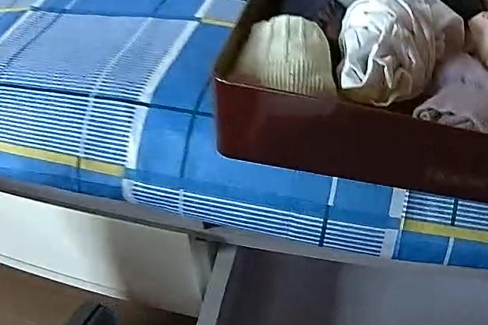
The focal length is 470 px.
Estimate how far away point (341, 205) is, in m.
0.273
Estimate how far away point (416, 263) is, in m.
0.280
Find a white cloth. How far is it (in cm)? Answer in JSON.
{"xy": [395, 33], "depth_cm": 25.9}
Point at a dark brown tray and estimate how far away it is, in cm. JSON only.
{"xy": [349, 140], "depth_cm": 24.2}
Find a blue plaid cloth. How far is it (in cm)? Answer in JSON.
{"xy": [54, 57], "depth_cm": 31.4}
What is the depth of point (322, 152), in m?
0.253
